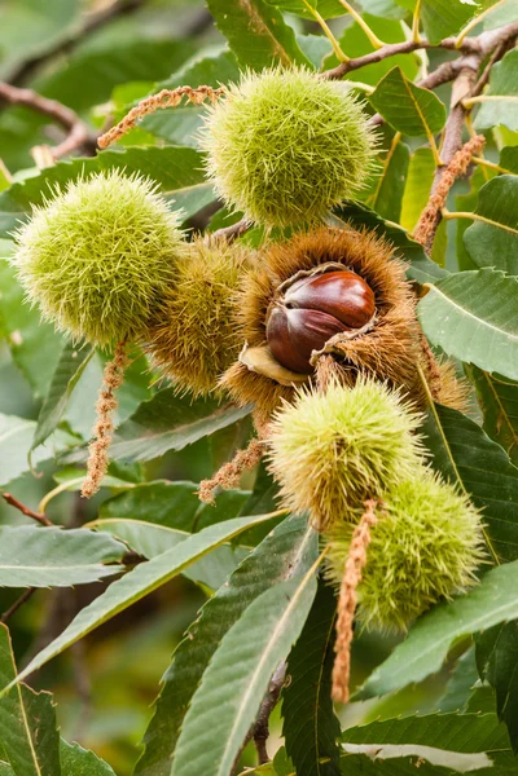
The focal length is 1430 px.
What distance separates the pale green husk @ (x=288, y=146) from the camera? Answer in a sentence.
Measured from the camera, the pale green husk @ (x=288, y=146) is 53.1 cm away.

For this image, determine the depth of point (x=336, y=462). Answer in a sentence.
Measured from the camera, point (x=336, y=462) is 47.1 cm away.

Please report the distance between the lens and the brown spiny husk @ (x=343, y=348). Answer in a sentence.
The estimated depth of the brown spiny husk @ (x=343, y=348) from the camera is 51.3 cm.

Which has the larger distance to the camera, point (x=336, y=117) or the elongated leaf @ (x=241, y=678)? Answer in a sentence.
In this photo, of point (x=336, y=117) and the elongated leaf @ (x=241, y=678), the more distant one is point (x=336, y=117).

